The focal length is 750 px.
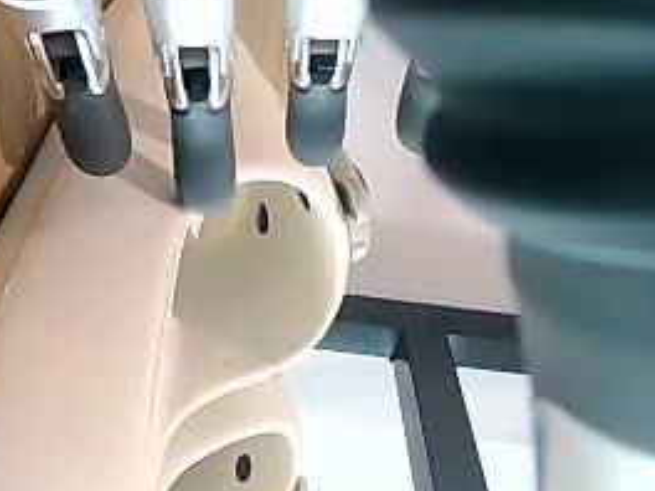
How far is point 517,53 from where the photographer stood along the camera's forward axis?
0.057m

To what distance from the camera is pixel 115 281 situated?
0.115 metres

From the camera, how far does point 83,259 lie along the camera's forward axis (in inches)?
4.45

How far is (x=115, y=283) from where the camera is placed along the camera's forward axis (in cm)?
11.5

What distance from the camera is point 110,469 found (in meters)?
0.096

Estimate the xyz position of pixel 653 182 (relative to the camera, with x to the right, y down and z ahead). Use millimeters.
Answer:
(22, -4, 55)

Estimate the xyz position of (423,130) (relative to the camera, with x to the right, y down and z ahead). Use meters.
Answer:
(0.009, -0.011, 0.074)

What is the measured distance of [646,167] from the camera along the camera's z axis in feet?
0.182

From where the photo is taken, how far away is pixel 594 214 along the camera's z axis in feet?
0.191

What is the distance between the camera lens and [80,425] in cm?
9.7

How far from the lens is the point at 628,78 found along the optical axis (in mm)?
56

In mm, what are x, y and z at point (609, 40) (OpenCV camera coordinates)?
(19, -14, 55)
